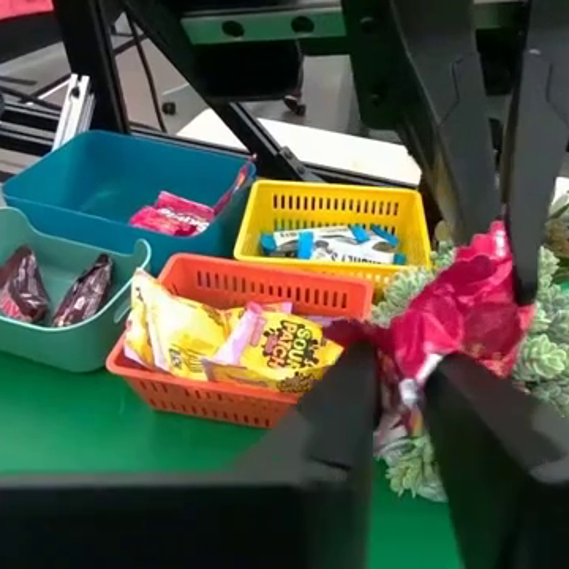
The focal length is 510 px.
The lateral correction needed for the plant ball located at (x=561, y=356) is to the right.
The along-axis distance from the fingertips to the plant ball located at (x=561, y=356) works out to 10.8cm.
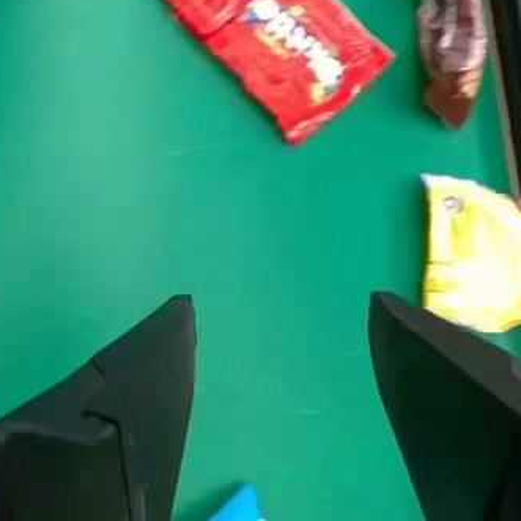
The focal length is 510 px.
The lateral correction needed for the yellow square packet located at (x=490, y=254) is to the right.
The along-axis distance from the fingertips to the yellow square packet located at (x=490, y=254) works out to 13.0cm.
